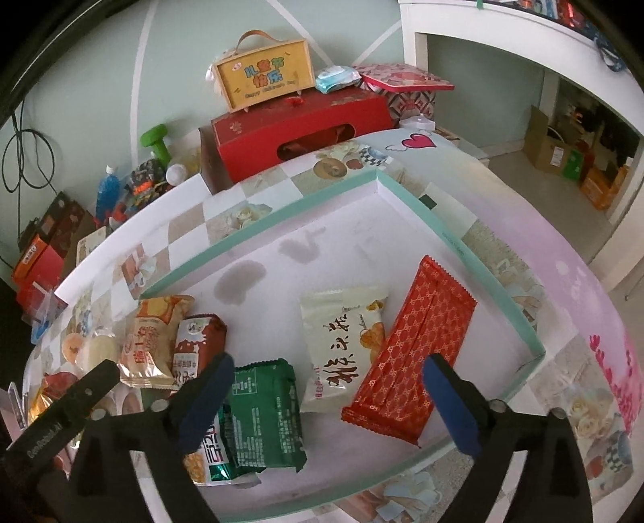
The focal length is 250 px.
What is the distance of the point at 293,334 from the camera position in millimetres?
191

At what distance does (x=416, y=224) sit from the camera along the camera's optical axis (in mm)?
217

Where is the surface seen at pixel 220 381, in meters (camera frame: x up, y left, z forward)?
(-0.039, 0.042, 0.087)

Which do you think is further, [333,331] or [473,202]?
[473,202]

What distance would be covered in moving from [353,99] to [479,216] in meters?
0.336

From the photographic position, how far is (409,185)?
0.240 metres

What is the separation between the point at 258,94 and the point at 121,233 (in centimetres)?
38.6

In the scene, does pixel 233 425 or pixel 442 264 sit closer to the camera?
pixel 233 425

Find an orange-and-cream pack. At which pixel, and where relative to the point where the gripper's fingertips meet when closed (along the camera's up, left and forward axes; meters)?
(155, 340), offset (-0.009, 0.137, 0.031)

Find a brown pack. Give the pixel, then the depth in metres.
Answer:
(199,348), 0.170 metres

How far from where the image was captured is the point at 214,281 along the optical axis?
0.769ft

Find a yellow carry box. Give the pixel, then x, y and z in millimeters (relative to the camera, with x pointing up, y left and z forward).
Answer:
(264, 79), at (431, 130, 377)

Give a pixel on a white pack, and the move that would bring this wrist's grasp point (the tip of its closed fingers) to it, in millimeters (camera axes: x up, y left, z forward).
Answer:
[342,350], offset (-6, -10, 27)

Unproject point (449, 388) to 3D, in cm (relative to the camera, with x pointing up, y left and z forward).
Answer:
(-3.8, -4.5, 7.6)

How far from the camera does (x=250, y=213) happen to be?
0.278m

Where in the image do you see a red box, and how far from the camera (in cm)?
(300, 124), 36.2 cm

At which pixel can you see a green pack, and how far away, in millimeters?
[267, 410], 140 millimeters

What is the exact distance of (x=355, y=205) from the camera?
9.85 inches

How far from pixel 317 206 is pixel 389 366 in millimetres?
170

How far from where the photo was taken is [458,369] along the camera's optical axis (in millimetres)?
150

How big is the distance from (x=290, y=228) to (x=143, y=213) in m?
0.257

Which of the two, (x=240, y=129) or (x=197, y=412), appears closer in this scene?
(x=197, y=412)

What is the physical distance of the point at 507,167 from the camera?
0.951m
